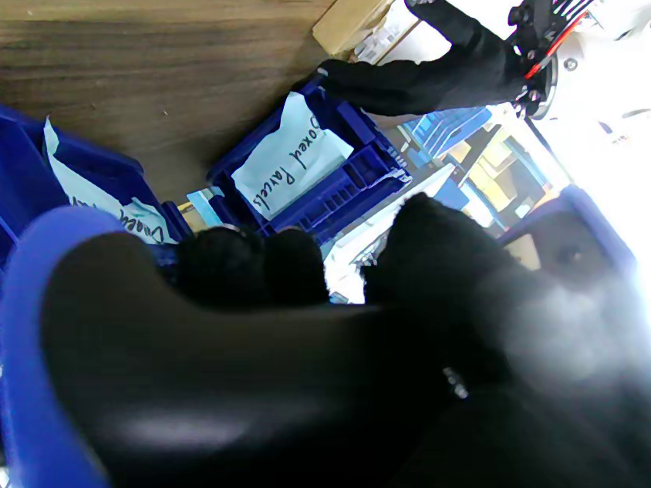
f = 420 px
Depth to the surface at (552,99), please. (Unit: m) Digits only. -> 0.396
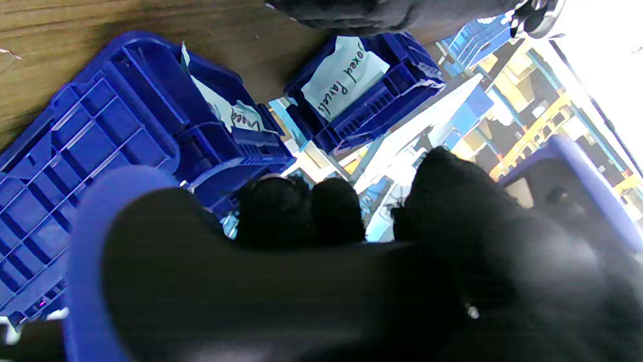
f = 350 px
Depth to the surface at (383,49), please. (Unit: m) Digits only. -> 0.529
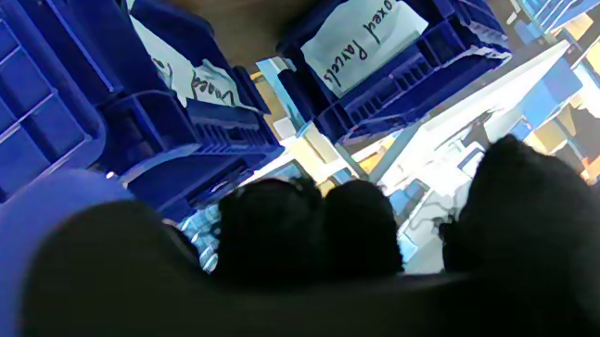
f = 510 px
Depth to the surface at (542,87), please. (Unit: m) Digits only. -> 0.988
